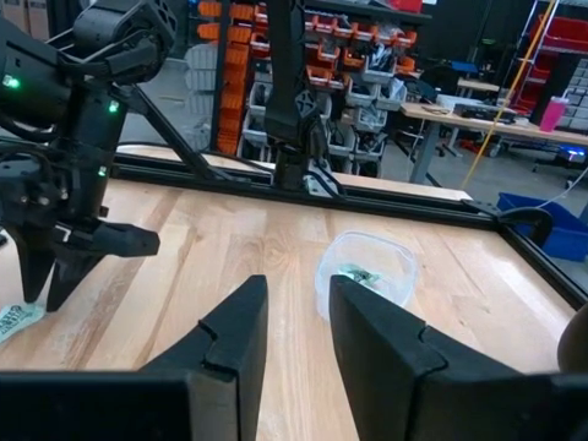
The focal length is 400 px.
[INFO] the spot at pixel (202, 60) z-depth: 247.1 centimeters
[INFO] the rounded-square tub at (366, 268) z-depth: 51.7 centimeters
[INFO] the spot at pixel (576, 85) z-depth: 218.6 centimeters
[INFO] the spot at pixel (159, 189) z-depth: 62.3 centimeters
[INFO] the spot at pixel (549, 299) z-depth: 53.5 centimeters
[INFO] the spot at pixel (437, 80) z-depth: 358.0 centimeters
